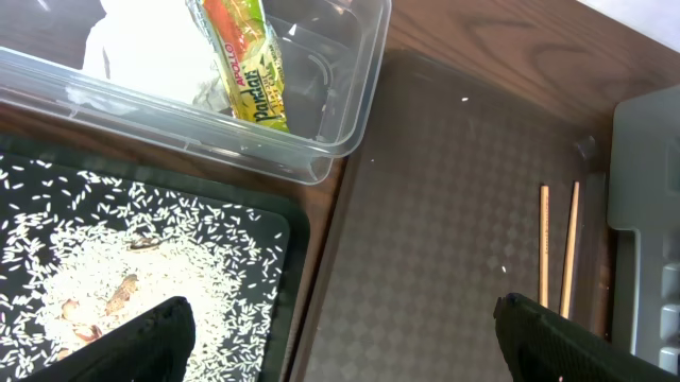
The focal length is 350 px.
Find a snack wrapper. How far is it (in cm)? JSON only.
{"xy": [230, 20], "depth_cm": 25.6}
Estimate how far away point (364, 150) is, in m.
0.33
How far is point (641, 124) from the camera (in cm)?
39.9
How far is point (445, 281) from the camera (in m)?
0.33
